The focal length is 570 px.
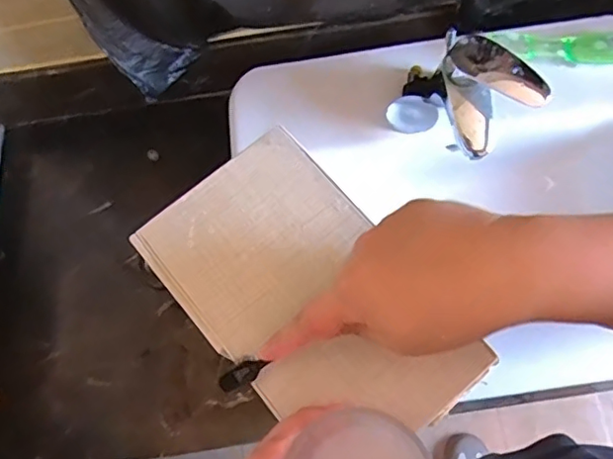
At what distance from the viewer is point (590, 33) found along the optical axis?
2.323ft

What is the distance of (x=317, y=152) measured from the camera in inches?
28.48

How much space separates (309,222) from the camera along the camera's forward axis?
0.40 m

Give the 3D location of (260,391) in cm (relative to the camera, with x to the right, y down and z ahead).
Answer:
(-2.9, 10.3, 36.5)

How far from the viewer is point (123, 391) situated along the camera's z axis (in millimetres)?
712

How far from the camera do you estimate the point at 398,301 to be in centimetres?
29.6

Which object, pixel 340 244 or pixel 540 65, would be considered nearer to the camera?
pixel 340 244

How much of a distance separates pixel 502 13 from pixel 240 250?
543 mm

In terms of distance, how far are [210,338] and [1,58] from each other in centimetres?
58.3

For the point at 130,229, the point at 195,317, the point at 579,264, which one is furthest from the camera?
the point at 130,229

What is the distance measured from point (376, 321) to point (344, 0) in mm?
493

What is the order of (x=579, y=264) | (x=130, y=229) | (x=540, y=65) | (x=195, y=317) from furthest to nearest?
(x=130, y=229), (x=540, y=65), (x=195, y=317), (x=579, y=264)

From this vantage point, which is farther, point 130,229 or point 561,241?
point 130,229

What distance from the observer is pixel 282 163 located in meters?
0.41

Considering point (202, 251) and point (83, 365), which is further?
point (83, 365)

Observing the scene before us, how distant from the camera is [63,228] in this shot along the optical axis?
0.77 metres

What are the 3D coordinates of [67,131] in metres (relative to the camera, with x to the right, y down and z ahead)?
(-0.347, -0.143, 0.835)

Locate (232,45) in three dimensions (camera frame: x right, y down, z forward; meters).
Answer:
(-0.097, -0.243, 0.761)

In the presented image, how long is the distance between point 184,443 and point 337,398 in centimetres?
41.0

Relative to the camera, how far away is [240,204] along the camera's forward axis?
1.339 ft

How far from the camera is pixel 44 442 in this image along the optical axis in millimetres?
669

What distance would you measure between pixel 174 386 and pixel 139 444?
80 mm

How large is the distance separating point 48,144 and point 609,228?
30.01 inches
